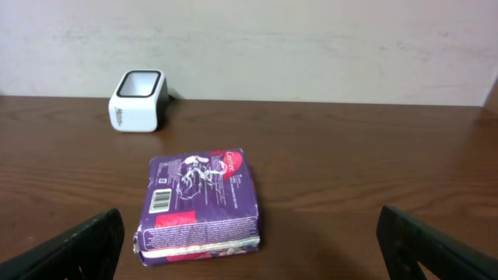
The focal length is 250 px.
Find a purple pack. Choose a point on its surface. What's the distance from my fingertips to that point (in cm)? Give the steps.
Where the fingertips would meet: at (246, 231), depth ~ 9.5 cm
Purple pack: at (198, 225), depth ~ 22.1 cm
Ahead = object depth - fingertip depth = 22.1 - 9.5 = 12.6 cm
Right of the fingertips ~ -4.3 cm
Down from the fingertips ~ 4.1 cm
Straight-line distance = sqrt(ahead**2 + right**2 + down**2) = sqrt(12.6**2 + (-4.3)**2 + 4.1**2) = 13.9 cm
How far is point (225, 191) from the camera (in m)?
0.251
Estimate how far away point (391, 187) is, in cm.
34.9
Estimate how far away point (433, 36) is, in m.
0.513
